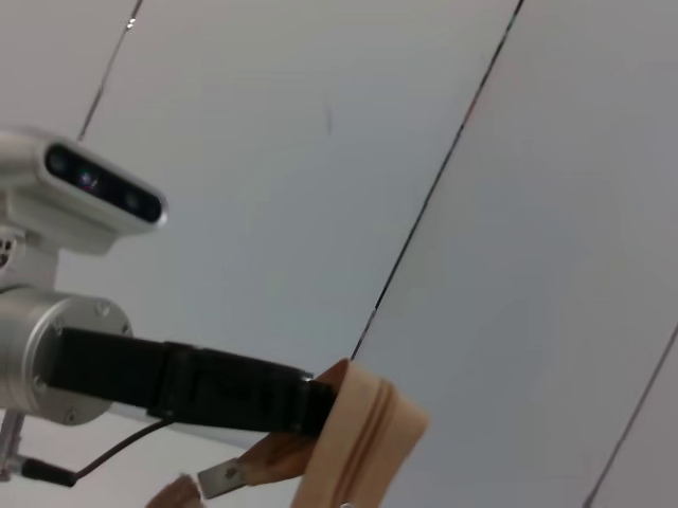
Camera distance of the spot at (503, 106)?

About 808 mm.

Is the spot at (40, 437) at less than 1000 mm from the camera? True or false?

True.

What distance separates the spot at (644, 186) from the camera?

About 591 mm.

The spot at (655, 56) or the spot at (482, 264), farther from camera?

The spot at (482, 264).

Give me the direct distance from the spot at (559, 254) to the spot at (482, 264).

About 110 mm.

